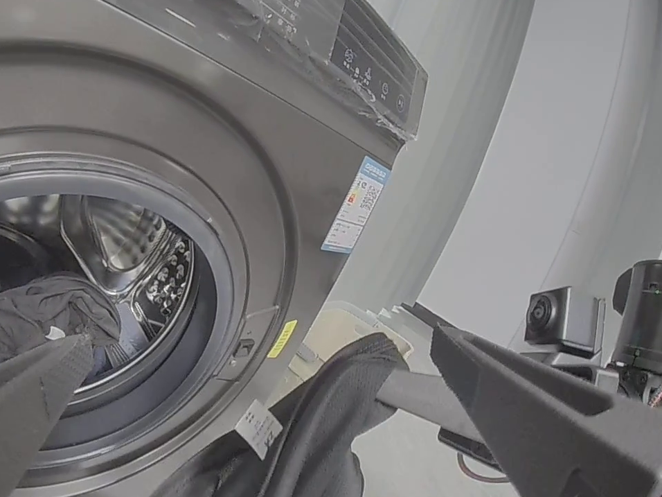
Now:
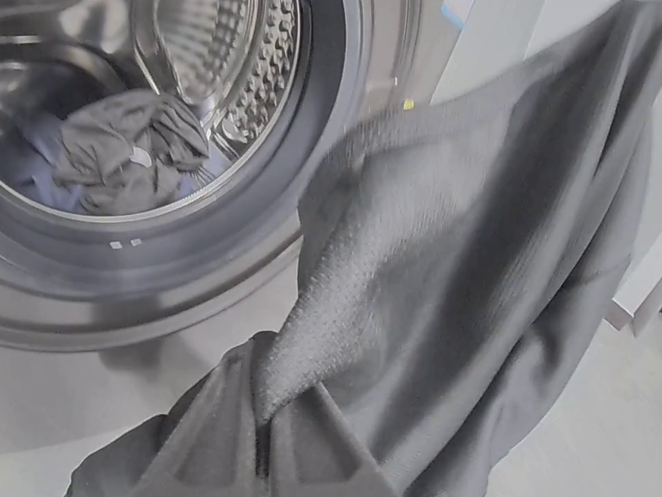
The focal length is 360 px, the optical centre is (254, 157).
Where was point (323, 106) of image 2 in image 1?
[205, 331]
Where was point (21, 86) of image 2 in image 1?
out of view
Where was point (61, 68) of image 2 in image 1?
out of view
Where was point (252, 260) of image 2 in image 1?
[138, 447]
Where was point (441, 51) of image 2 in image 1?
[325, 277]
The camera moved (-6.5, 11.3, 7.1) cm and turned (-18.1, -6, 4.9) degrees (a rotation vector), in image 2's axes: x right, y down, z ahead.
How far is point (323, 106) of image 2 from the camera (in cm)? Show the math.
In image 1: (205, 331)
Lens distortion: too large to triangulate
Estimated depth: about 31.4 cm
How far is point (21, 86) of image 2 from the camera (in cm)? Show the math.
In image 1: out of view, so can't triangulate
Estimated depth: about 41.9 cm
